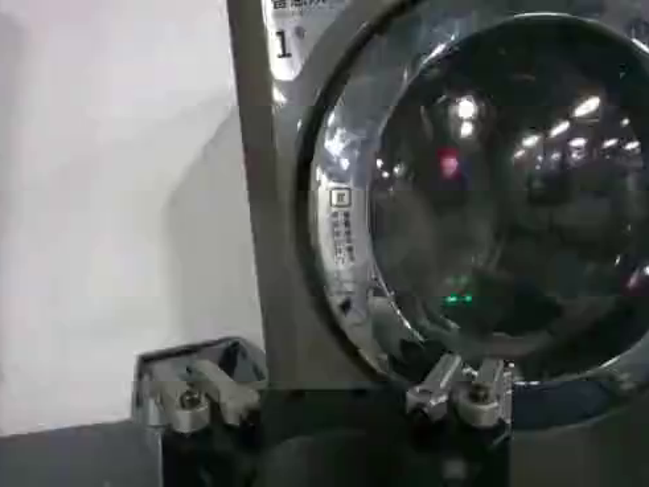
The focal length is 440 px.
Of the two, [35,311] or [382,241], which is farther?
[35,311]

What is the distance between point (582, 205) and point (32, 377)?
1.480 meters

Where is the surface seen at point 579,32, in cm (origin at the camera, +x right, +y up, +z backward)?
(30.9, 25.5, -54.3)

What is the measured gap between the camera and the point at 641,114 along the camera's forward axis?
1.883 ft

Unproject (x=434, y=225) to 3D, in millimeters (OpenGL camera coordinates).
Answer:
(149, 24, -606)

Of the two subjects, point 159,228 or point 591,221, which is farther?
point 159,228

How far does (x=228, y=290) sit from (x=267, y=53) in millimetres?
897

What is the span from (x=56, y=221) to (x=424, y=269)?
116.1 cm

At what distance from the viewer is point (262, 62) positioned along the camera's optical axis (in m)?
0.533

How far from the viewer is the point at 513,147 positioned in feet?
1.973

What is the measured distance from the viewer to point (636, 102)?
0.571 meters

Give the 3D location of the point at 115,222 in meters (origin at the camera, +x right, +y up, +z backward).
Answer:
(-0.630, 0.062, -1.284)

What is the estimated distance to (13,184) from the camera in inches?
49.58

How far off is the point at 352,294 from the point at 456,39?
337 millimetres

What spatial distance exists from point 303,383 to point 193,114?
0.996m

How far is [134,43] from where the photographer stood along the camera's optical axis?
4.189ft

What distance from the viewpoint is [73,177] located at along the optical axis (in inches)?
50.08

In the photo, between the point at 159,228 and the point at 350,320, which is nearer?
the point at 350,320

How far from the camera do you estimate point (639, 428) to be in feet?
2.111

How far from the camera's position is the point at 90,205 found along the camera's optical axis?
50.31 inches

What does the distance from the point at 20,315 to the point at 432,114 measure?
1.322 meters
